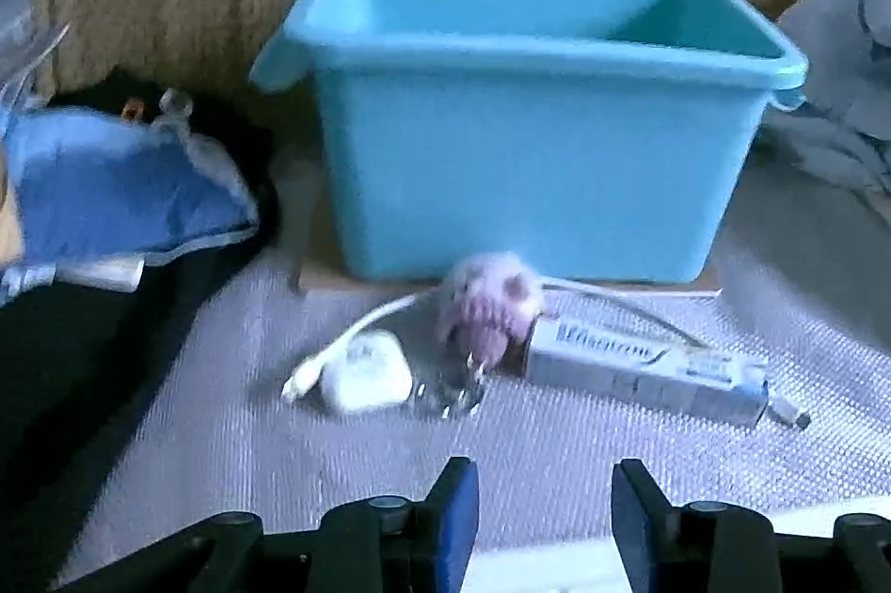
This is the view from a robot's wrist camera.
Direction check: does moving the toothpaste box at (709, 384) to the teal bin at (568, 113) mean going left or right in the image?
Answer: left
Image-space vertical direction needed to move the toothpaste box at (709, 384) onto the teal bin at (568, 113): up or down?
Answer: up
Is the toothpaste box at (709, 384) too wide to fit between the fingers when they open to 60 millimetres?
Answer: no
